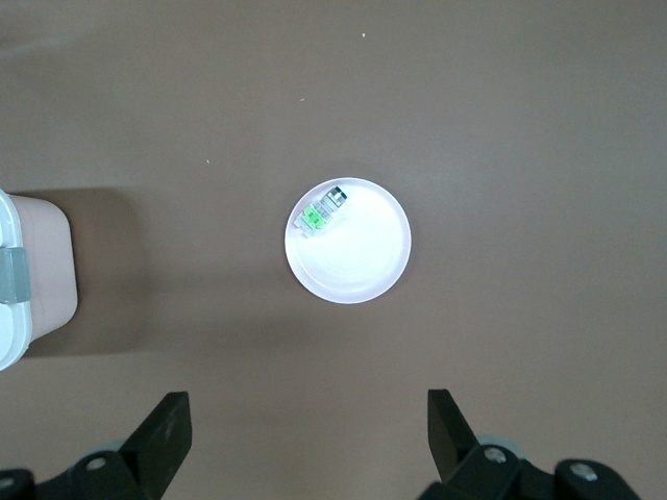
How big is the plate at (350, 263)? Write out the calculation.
Real span ≈ 18.6 cm
Opposite edges: (285, 241), (411, 241)
Span in the image = 411 - 285 = 126 px
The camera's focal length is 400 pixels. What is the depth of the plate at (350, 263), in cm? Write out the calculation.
Distance from the camera = focal length × real span / span in the image = 400 × 18.6 / 126 = 59.0 cm
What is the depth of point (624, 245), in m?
0.602
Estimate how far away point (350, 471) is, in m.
0.637
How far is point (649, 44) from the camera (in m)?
0.579
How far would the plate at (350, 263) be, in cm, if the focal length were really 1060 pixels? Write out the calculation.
Distance from the camera = focal length × real span / span in the image = 1060 × 18.6 / 126 = 156.5 cm
